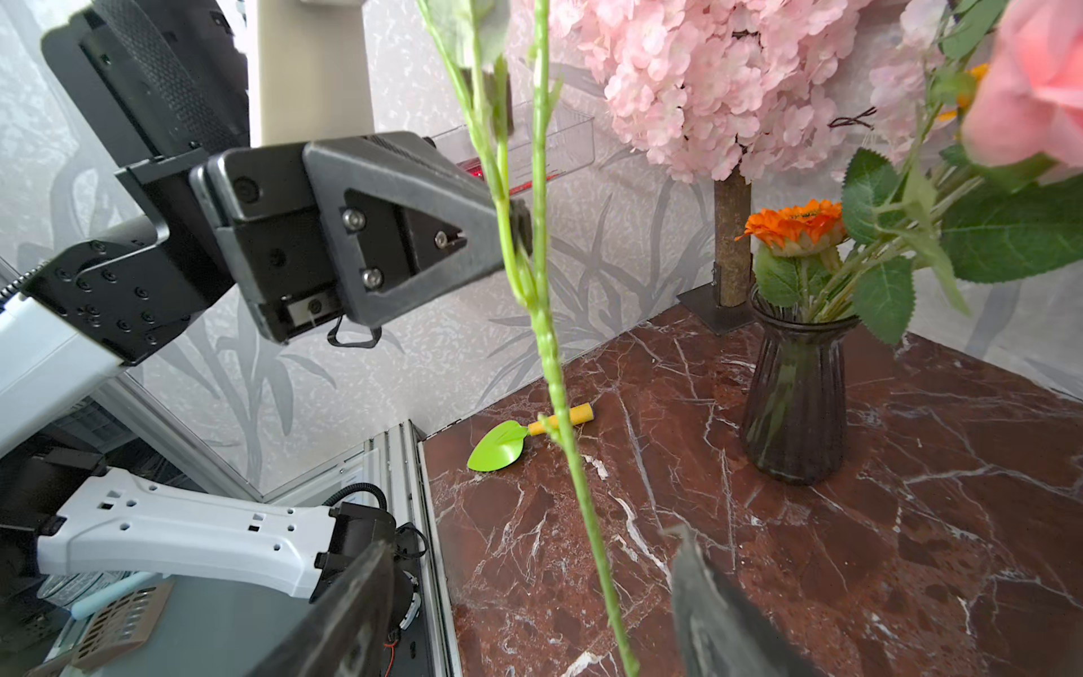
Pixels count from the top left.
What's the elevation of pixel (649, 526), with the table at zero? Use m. 0.000
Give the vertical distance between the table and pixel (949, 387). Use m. 0.000
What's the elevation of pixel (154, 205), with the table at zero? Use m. 0.444
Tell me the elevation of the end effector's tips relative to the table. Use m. 0.352
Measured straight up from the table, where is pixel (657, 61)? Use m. 0.397
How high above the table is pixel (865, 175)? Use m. 0.336
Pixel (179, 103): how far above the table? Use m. 0.473
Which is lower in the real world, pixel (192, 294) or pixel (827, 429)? pixel (827, 429)
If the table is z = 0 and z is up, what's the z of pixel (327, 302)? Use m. 0.392
